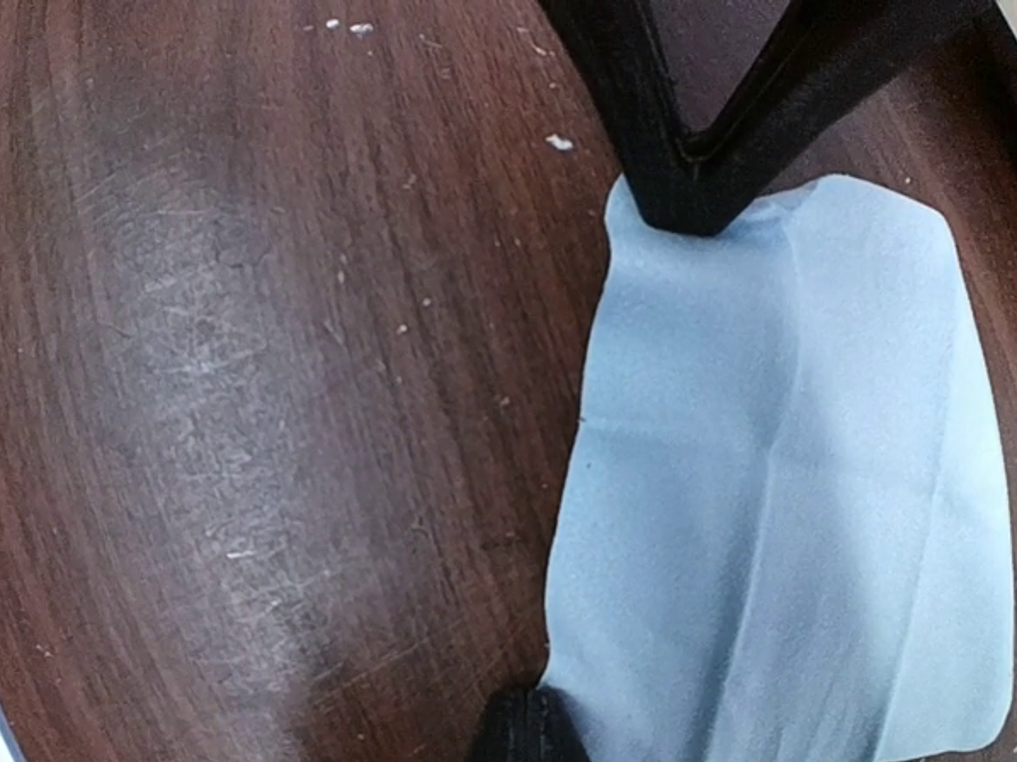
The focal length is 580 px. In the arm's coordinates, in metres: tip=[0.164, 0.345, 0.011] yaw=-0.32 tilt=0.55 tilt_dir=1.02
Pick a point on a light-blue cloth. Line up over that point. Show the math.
Light-blue cloth: pixel (783, 587)
Spot straight below the gripper: (524, 709)
Offset right in the picture: about 0.052 m
Offset up in the picture: about 0.018 m
Picture right, in the arm's axes = (cos(yaw), sin(yaw)) = (cos(-0.32), sin(-0.32)) = (0.949, -0.315)
Picture up, in the arm's axes = (-sin(yaw), cos(yaw)) = (0.315, 0.949)
Move = offset right * picture right + offset up * picture up = 0.052 * (0.949, -0.315) + 0.018 * (0.315, 0.949) = (0.055, 0.001) m
Target = tip + move = (0.164, 0.345) + (0.055, 0.001) = (0.219, 0.346) m
Length of the move = sqrt(0.055^2 + 0.001^2) = 0.055 m
Lined up before moving (within 0.02 m)? 0.055 >= 0.02, so no
